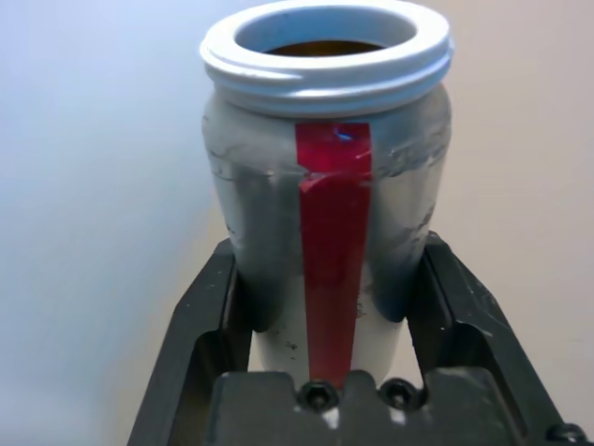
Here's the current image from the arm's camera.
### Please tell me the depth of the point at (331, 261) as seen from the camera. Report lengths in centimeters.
about 7.4 cm

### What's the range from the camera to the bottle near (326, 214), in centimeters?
about 6.6 cm

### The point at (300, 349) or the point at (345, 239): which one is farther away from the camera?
the point at (300, 349)

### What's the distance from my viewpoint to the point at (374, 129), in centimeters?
about 6.1 cm

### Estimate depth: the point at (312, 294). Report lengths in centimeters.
about 8.1 cm

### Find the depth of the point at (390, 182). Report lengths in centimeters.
about 6.5 cm

